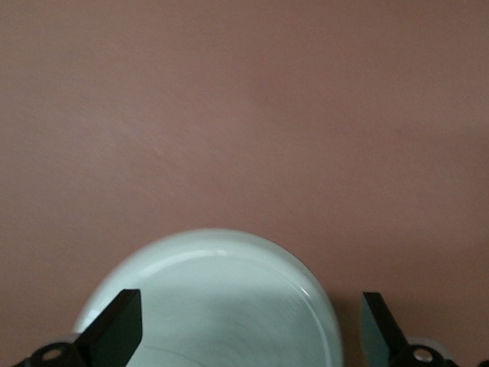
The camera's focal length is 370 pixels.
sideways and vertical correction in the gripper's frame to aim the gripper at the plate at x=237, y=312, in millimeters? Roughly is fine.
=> 16 left and 49 down
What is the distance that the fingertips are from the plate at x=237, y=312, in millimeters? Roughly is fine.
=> 98
